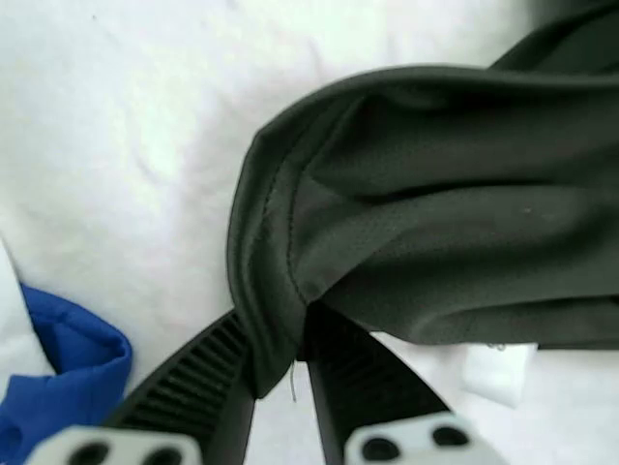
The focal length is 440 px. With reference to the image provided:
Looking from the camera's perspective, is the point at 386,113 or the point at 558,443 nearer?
the point at 386,113

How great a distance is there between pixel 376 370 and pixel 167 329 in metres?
0.068

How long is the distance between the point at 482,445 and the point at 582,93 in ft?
0.252

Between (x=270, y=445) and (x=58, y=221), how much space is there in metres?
0.093

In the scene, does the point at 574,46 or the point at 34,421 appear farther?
the point at 34,421

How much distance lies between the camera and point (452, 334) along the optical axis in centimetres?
11.6

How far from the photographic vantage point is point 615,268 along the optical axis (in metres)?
0.103

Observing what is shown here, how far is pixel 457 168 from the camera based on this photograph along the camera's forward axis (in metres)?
0.104

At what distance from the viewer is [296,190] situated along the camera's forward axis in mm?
111

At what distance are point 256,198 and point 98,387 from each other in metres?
0.071

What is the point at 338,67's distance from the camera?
0.358 feet

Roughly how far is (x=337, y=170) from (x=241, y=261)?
0.033 meters

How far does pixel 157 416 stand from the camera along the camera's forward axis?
3.20 inches

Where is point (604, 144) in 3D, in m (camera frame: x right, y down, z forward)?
(0.067, -0.020, 0.099)

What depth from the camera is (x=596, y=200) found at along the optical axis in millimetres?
103

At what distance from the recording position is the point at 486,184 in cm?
10.7

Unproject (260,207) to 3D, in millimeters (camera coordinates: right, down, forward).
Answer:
(-12, -6, 111)

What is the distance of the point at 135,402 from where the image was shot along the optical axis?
0.273 ft

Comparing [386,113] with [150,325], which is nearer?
[386,113]

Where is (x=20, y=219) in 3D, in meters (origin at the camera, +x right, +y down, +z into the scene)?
(-0.083, -0.004, 0.125)

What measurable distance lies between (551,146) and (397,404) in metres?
0.067
